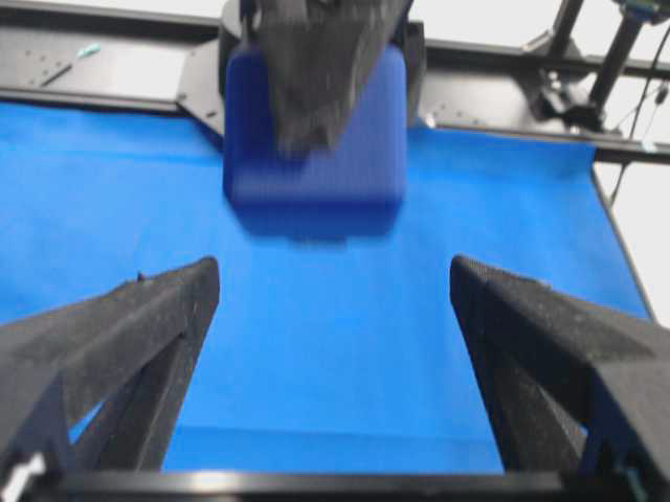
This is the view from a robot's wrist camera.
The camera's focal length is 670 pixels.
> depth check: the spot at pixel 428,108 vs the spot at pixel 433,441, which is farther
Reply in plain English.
The spot at pixel 428,108 is the farther one.
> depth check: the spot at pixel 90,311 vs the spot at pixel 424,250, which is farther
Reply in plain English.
The spot at pixel 424,250 is the farther one.
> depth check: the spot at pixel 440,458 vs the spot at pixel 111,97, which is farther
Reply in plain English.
The spot at pixel 111,97 is the farther one.
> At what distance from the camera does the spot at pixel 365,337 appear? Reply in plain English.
I'd estimate 0.495 m.
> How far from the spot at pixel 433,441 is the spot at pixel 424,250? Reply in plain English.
That's roughly 0.175 m.
